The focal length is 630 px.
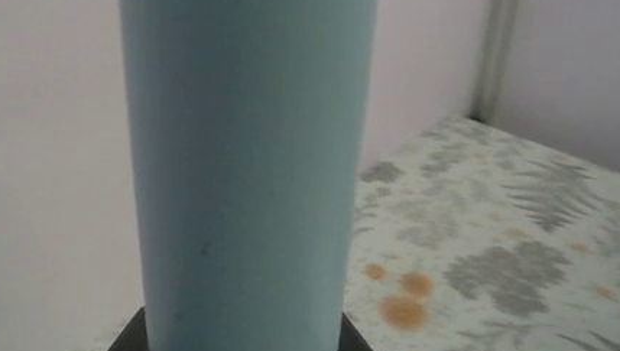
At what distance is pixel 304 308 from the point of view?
0.219 feet

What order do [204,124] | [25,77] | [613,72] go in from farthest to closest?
[613,72]
[25,77]
[204,124]

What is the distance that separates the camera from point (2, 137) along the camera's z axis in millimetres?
376

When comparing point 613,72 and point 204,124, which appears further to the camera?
point 613,72

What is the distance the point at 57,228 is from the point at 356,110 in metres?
0.43

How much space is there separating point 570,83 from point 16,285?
706 mm

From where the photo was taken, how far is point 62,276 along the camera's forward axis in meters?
0.46

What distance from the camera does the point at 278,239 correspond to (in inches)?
2.40

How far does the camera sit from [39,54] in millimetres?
371

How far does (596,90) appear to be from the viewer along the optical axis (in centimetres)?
82.6

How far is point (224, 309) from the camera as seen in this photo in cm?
6.4

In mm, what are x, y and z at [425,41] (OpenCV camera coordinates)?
(135, -160, 755)

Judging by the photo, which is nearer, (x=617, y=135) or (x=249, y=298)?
(x=249, y=298)

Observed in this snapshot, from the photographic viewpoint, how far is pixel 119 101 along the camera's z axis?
43.6 cm

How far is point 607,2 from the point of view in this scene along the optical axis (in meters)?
0.77

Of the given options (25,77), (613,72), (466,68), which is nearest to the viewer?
(25,77)

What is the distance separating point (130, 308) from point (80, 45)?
249 mm

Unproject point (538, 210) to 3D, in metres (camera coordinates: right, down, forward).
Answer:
(0.242, 0.035, 0.716)

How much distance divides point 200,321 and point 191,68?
1.07 inches

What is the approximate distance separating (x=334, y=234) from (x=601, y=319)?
0.58 meters

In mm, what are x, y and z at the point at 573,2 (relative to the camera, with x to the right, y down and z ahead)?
(320, -215, 797)

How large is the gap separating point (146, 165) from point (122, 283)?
0.49 m
